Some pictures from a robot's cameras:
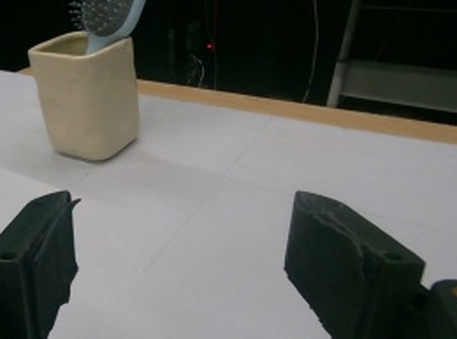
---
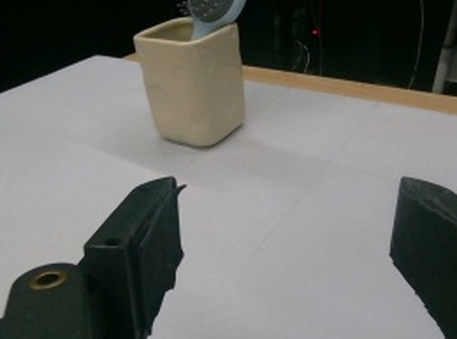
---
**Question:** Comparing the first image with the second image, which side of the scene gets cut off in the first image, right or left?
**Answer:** left

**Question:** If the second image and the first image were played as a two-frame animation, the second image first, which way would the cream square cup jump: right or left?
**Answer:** left

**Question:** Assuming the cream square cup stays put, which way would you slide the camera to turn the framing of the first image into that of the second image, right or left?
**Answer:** left

